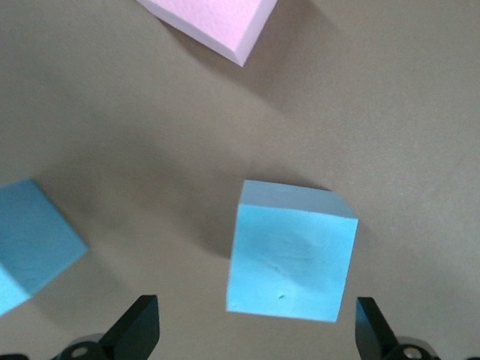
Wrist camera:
How should I move, left or right, to get my gripper in line with the pink block at 222,12?
Should be left.
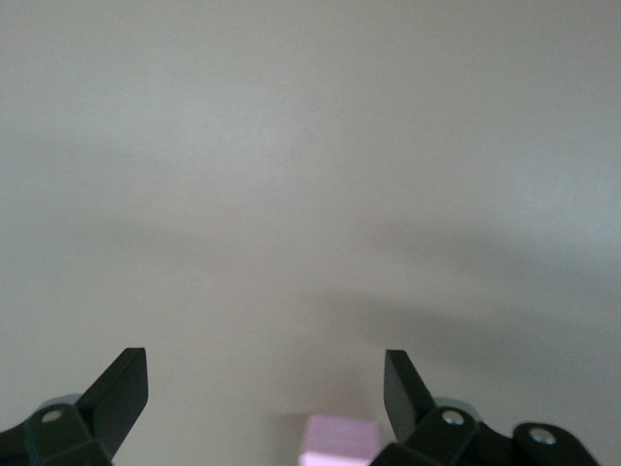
How should I move, left or right, to get my gripper in line with the pink block at 337,440?
Should be right.
